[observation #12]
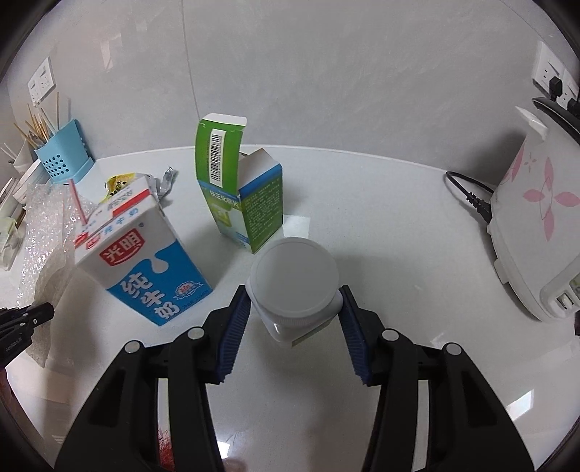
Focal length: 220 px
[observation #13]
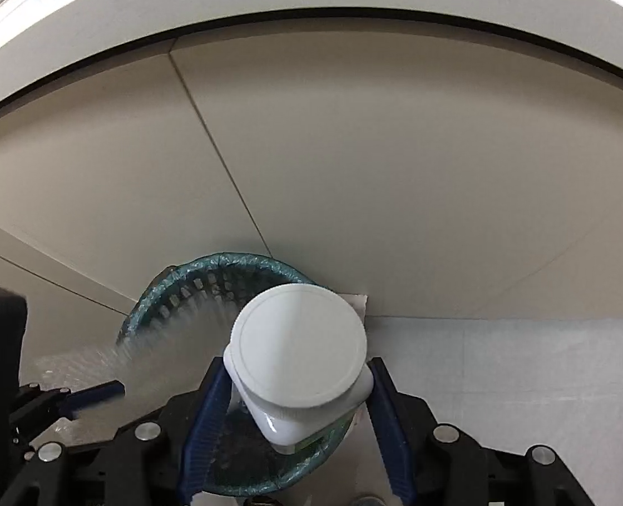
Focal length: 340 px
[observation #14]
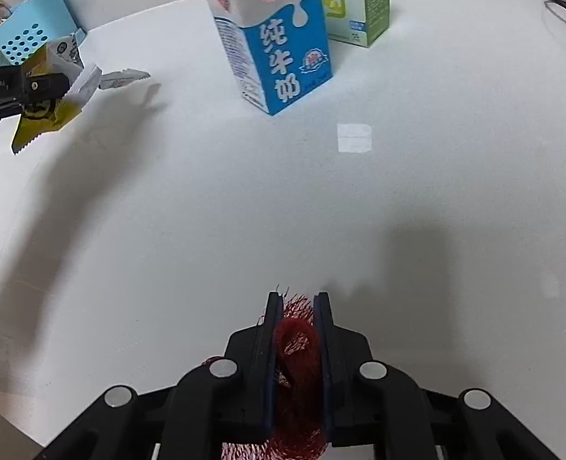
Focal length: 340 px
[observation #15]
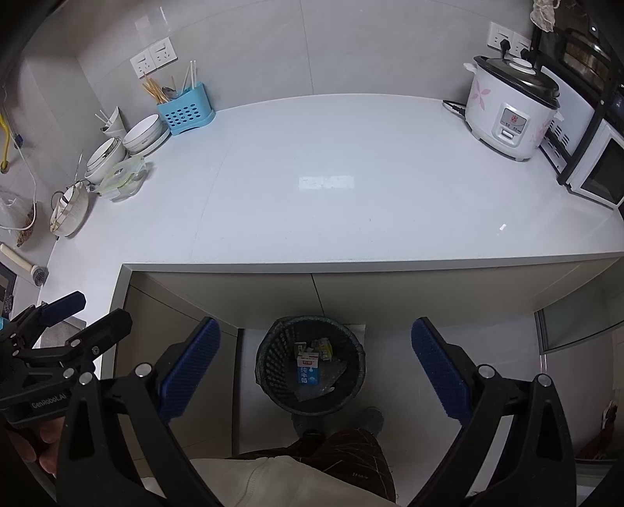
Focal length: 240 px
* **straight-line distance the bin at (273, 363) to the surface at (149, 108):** 0.949 meters
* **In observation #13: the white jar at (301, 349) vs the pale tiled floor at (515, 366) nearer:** The white jar
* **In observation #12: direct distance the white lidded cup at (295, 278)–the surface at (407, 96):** 0.285 meters
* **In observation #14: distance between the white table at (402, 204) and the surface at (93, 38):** 0.533 meters
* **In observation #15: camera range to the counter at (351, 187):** 0.411 meters
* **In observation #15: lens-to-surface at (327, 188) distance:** 0.416 meters
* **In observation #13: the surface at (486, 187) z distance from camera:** 0.250 meters
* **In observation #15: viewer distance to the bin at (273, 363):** 0.645 meters
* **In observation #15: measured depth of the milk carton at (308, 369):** 0.763 meters
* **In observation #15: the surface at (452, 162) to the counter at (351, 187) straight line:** 0.238 meters
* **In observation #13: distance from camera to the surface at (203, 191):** 0.291 meters
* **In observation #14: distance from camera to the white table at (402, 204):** 0.185 meters
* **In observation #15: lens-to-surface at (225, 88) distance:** 0.564 meters
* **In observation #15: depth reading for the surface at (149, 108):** 0.571 meters
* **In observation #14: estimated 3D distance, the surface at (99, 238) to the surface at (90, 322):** 0.062 meters
